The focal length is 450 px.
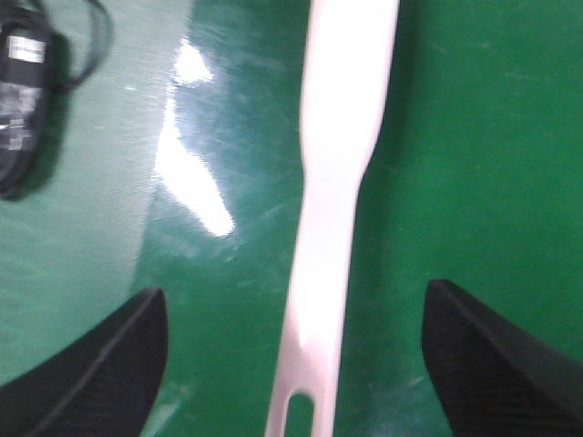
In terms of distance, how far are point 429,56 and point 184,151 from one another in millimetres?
153

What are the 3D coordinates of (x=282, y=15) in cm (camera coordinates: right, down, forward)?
(-0.6, -11.1, 26.9)

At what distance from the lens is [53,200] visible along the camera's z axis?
0.269m

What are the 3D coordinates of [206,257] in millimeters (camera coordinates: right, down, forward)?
(-50, 32, 261)

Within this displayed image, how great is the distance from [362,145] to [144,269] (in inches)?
5.77

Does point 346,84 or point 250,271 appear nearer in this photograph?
point 346,84

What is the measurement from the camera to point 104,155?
0.883 ft

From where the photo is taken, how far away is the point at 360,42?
0.686 feet

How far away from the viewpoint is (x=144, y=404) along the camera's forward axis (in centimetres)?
10.1

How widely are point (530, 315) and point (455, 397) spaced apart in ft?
0.603

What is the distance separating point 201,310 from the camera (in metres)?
0.260

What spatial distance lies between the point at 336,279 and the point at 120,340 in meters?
0.115

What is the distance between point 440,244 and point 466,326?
169 mm

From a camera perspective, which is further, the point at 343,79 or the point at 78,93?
the point at 78,93

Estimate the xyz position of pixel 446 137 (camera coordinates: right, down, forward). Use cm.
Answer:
(8.8, -3.7, 25.7)

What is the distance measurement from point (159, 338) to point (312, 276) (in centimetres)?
8.4

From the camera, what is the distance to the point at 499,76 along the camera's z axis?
257 mm

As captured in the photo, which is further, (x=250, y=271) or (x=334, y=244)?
(x=250, y=271)

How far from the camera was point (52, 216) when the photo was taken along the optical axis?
0.880 ft

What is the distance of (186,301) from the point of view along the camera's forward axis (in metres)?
0.261

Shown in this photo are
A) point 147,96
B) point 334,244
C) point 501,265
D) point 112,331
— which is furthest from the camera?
point 147,96

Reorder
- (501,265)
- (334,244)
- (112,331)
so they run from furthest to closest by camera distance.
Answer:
(501,265), (334,244), (112,331)

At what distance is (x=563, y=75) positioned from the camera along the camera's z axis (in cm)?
25.5
